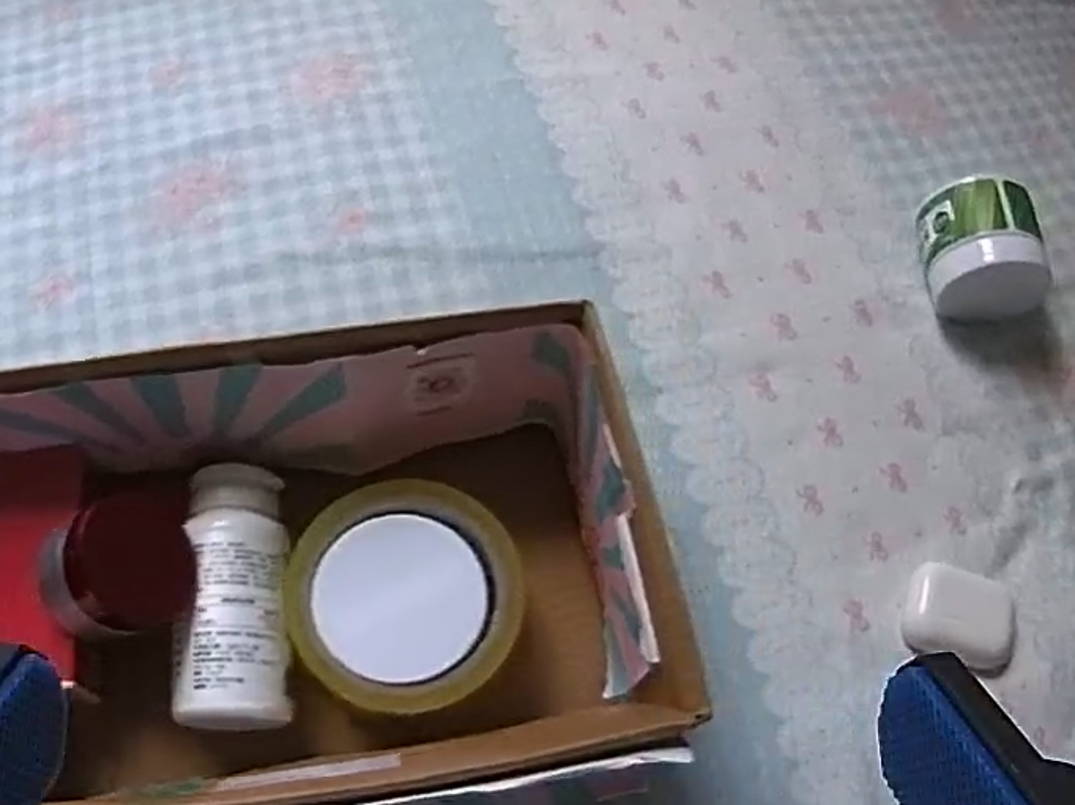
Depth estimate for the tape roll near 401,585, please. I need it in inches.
Approximately 15 inches
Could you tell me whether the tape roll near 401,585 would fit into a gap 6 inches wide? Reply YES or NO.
YES
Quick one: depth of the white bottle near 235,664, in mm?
Approximately 355 millimeters
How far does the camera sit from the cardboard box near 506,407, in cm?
Approximately 43 centimeters
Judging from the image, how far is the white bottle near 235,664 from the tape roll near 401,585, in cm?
Approximately 7 centimeters
